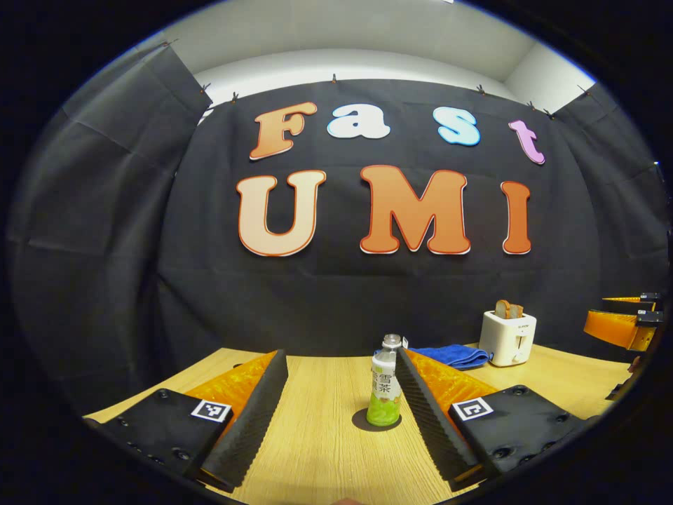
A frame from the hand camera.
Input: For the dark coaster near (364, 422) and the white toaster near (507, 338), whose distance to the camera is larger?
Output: white toaster
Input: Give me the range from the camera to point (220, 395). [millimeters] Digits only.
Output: 78
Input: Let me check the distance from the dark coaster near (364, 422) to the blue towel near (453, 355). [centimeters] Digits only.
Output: 39.3
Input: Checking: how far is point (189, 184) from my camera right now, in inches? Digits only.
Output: 29.2
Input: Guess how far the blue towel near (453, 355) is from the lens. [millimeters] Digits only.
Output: 556
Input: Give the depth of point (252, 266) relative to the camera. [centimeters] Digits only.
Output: 69.2
